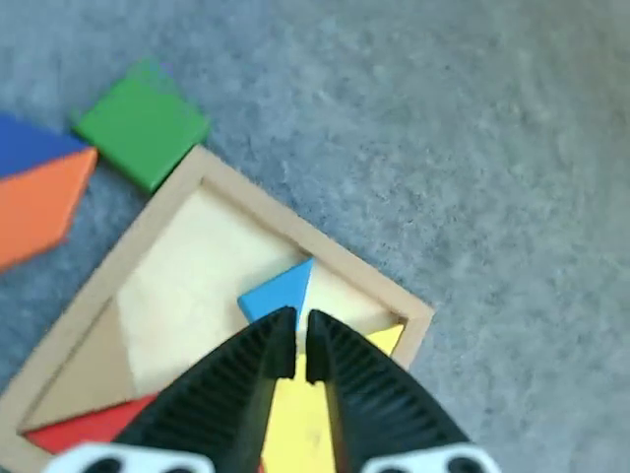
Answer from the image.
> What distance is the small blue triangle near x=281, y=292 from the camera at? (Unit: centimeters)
~16.9 cm.
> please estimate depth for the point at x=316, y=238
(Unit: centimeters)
~18.2 cm.
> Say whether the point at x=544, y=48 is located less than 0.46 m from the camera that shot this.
Yes.
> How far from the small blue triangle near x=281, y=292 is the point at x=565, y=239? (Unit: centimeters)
~16.0 cm.
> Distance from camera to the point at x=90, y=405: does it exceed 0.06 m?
Yes.
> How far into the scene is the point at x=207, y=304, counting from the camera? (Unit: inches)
~6.6 in.
